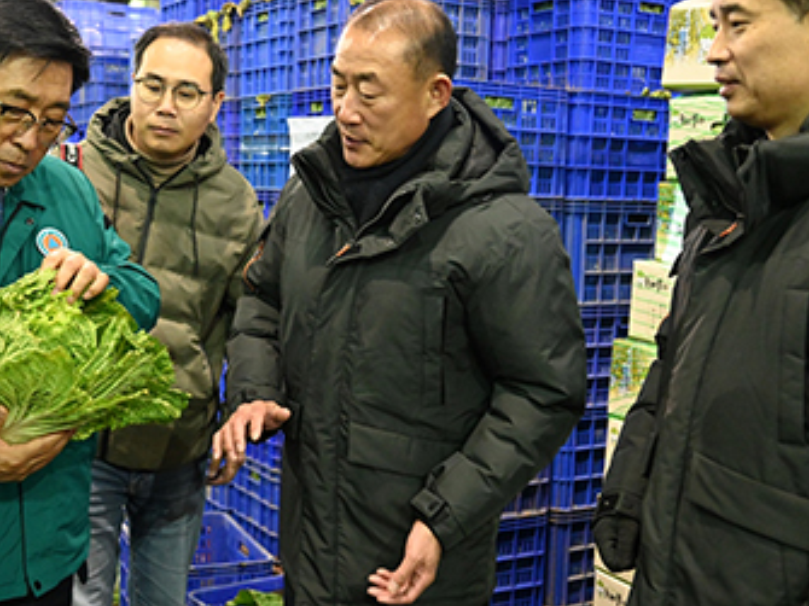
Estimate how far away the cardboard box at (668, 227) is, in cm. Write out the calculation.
Edges: (673, 179), (668, 265)
True size ≈ 26.3 cm
Size in the image = √((673 − 668)² + (265 − 179)²) = 86 px
Focal length ≈ 1020 px
Depth = focal length × true size / size in the image = 1020 × 26.3 / 86 = 311.9 cm
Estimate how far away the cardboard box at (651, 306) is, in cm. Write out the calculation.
Edges: (655, 260), (646, 341)
True size ≈ 25.3 cm
Size in the image = √((655 − 646)² + (341 − 260)²) = 81 px
Depth = focal length × true size / size in the image = 1020 × 25.3 / 81 = 318.6 cm
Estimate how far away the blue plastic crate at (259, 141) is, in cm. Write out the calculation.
Edges: (264, 94), (261, 188)
True size ≈ 36.9 cm
Size in the image = √((264 − 261)² + (188 − 94)²) = 94 px
Depth = focal length × true size / size in the image = 1020 × 36.9 / 94 = 400.4 cm
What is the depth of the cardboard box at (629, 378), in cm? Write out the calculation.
Edges: (636, 339), (618, 418)
True size ≈ 25.5 cm
Size in the image = √((636 − 618)² + (418 − 339)²) = 81 px
Depth = focal length × true size / size in the image = 1020 × 25.5 / 81 = 321.1 cm
